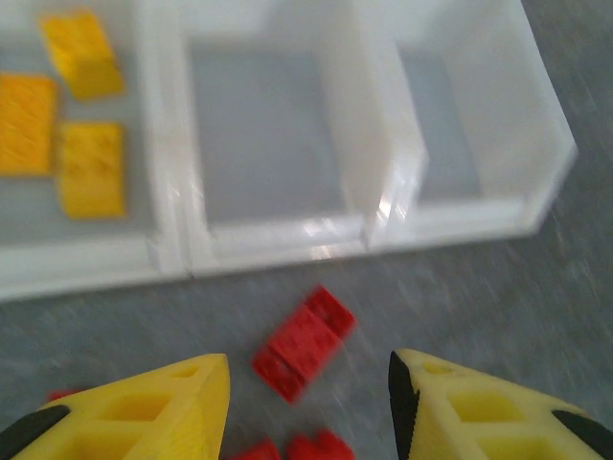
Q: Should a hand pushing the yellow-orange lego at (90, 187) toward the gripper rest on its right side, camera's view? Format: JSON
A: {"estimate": "no"}
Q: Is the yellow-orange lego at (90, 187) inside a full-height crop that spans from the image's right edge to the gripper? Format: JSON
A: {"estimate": "no"}
